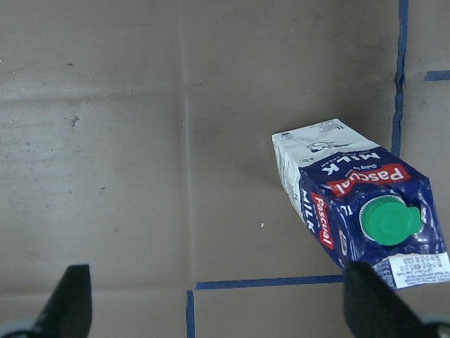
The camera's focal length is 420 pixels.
Give your best guess for how wide the green cap is. Report lengths in inches. Return JSON.
Answer: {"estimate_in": 1.4}
How far away from the viewer does the green cap sit? Report lengths in inches. Return JSON.
Answer: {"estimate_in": 10.9}
